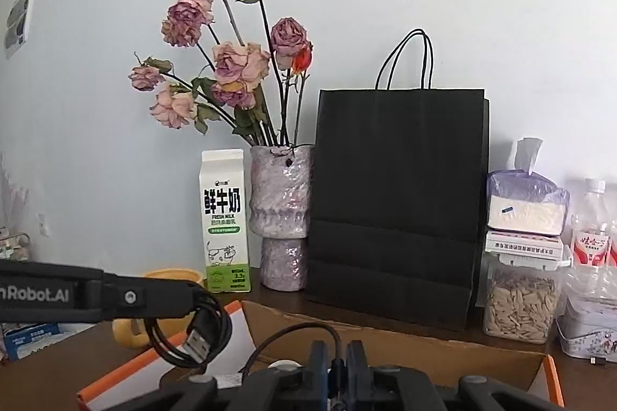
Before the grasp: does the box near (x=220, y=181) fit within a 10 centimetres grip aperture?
yes
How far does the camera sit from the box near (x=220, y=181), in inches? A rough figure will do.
approximately 23 inches
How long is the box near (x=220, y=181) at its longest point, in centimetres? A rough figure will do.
approximately 23 centimetres
